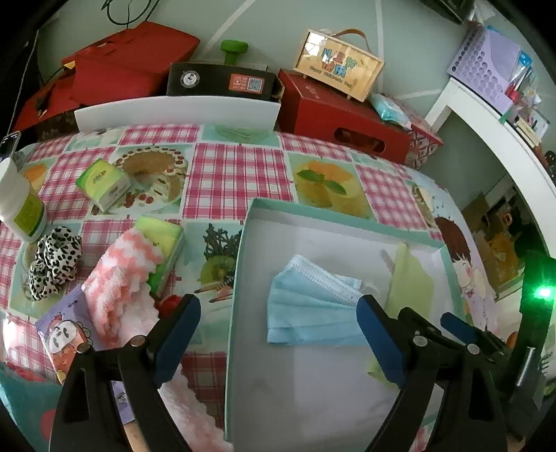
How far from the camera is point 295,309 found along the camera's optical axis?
0.154 metres

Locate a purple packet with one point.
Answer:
[63, 337]

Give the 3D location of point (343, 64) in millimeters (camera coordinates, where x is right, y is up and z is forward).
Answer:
(158, 412, 360)

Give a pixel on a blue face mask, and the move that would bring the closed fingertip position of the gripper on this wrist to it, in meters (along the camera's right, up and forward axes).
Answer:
(309, 306), offset (0.025, -0.017, 0.025)

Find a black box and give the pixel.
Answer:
(222, 80)

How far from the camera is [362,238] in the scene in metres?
0.239

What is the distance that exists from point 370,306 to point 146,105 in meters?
0.401

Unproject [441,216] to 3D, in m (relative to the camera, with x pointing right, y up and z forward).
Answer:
(0.332, 0.045, 0.334)

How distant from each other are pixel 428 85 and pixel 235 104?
729 millimetres

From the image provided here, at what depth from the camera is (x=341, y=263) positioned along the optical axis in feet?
0.704

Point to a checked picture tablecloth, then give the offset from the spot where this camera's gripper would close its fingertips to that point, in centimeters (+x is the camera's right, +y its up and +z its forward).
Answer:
(240, 174), offset (-4.4, 11.2, 11.5)

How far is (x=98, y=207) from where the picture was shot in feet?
0.547

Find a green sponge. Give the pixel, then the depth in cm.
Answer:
[167,240], 15.8 cm

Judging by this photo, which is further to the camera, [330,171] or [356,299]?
[330,171]

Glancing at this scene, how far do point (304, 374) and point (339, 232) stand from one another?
15.2 centimetres

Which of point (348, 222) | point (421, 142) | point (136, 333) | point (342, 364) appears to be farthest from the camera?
point (421, 142)

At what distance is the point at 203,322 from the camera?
0.508ft

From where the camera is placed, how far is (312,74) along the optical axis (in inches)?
16.25

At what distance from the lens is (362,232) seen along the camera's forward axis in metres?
0.232

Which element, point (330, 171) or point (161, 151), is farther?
point (330, 171)

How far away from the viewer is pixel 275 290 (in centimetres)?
16.1

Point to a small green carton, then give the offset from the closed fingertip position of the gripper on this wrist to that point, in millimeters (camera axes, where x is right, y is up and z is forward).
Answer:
[104, 184], offset (-181, 92, 34)

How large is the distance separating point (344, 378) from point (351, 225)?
0.156 metres
